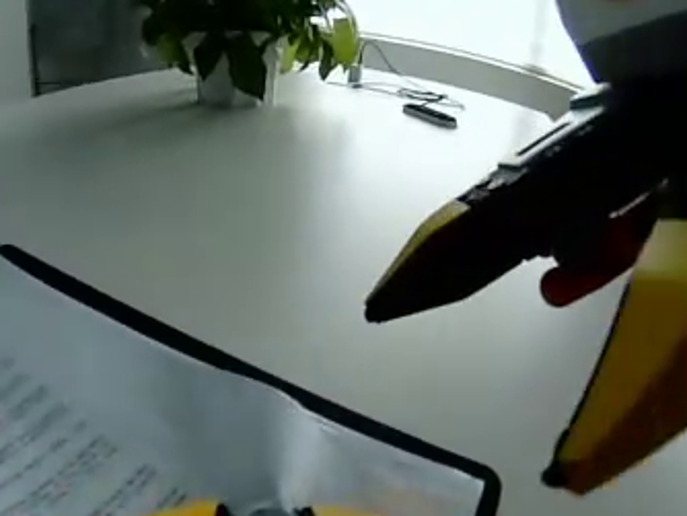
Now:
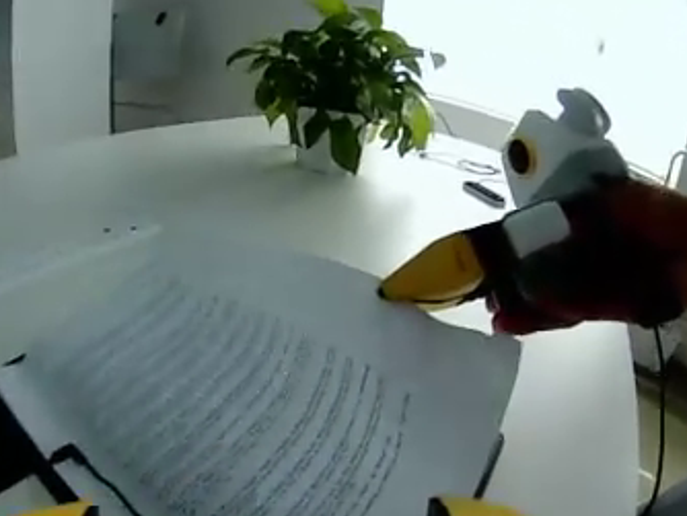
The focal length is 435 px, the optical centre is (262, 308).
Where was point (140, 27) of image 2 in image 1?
[59, 2]
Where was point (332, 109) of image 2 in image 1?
[229, 29]
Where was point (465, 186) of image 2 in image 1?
[407, 109]
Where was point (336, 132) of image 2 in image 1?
[234, 54]
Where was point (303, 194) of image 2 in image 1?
[198, 132]
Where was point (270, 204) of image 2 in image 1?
[147, 144]
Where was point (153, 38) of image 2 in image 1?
[72, 11]
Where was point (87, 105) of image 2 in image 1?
[8, 88]
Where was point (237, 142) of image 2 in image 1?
[135, 92]
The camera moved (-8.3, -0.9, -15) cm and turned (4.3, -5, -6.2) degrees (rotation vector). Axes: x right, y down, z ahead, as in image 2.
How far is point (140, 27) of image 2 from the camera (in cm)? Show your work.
In image 1: (59, 2)
Lens distortion: too large to triangulate
Depth by eye ≈ 277.3 cm
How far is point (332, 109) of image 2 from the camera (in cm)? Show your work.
In image 1: (229, 29)
Lens distortion: too large to triangulate
Depth by eye ≈ 70.9 cm
